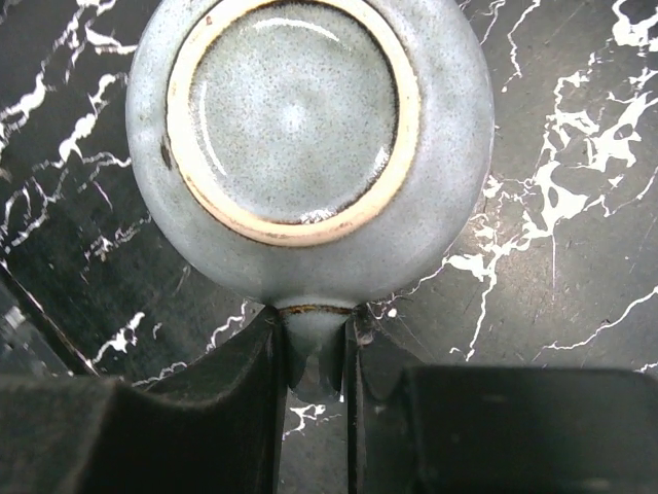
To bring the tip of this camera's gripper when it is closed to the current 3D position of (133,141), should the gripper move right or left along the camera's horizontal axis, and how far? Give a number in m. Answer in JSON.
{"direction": "left", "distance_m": 0.040}

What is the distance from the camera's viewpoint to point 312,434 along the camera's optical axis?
231 millimetres

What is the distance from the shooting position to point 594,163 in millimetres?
205

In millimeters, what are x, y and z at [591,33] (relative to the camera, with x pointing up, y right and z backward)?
(99, 122, -202)

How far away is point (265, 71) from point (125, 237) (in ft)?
0.587

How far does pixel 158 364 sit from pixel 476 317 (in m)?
0.169

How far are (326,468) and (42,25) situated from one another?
0.280m

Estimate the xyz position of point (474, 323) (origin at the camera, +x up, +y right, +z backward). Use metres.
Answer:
(-0.038, 0.071, -0.216)

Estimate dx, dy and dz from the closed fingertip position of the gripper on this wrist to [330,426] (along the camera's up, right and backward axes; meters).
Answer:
(-0.074, 0.005, -0.080)

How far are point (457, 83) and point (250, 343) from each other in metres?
0.072

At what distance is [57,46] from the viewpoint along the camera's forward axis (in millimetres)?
241

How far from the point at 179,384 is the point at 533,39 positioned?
215 mm

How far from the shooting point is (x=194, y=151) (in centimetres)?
9.5

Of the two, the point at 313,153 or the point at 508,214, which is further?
the point at 508,214

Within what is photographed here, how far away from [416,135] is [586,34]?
0.168m

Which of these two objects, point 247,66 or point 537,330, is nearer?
point 247,66

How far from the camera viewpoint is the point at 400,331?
22.2cm

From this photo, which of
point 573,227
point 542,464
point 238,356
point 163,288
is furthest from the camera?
point 163,288

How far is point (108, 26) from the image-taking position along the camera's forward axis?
0.237m

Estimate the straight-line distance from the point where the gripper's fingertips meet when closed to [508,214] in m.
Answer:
0.115

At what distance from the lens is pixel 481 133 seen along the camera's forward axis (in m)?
0.101

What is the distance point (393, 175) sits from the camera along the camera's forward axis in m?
0.092

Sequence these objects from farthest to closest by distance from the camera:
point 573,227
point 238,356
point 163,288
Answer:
point 163,288 > point 573,227 > point 238,356

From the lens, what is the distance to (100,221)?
0.243 m

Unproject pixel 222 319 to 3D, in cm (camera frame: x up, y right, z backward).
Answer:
(-3.8, -5.6, -23.5)

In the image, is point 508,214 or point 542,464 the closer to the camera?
point 542,464

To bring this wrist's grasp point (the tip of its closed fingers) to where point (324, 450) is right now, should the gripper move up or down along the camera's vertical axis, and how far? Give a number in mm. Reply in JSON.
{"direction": "down", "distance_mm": 87}
